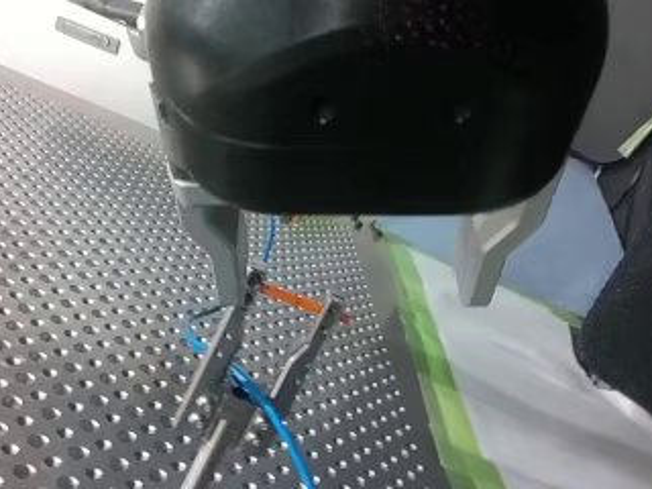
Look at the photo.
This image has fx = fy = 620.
<question>How far away does point (310, 231) sit from the point where this was shot in mm? Number only.</question>
<answer>722</answer>
<question>how about the forked clip at (219, 353), is it farther than 120 millimeters from the camera</question>
<answer>yep</answer>
<question>Please report the distance between the lens and point (408, 414). Report lengths in mm. Number only.</question>
<answer>467</answer>
<question>Which of point (530, 272) and point (475, 386) is at the front, depth-wise?</question>
<answer>point (475, 386)</answer>
